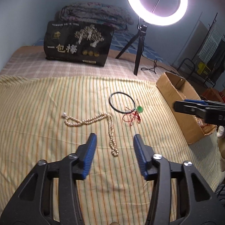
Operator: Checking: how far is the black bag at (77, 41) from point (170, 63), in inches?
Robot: about 88.2in
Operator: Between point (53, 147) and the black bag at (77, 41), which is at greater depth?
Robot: the black bag at (77, 41)
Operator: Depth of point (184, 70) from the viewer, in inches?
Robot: about 75.9in
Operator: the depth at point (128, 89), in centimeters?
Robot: about 30.7cm
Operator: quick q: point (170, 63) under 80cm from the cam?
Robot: no
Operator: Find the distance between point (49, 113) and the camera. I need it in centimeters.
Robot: about 18.9cm
